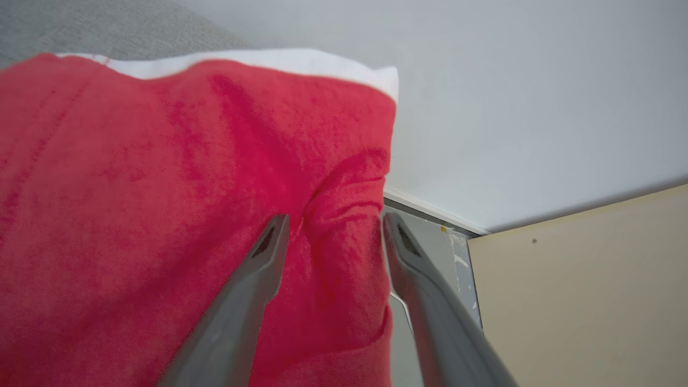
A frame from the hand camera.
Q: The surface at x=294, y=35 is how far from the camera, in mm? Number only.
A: 325
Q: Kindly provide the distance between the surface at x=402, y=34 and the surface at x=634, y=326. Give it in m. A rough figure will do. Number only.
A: 0.58
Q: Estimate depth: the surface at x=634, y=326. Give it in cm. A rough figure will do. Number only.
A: 40
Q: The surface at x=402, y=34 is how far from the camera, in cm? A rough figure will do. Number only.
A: 30
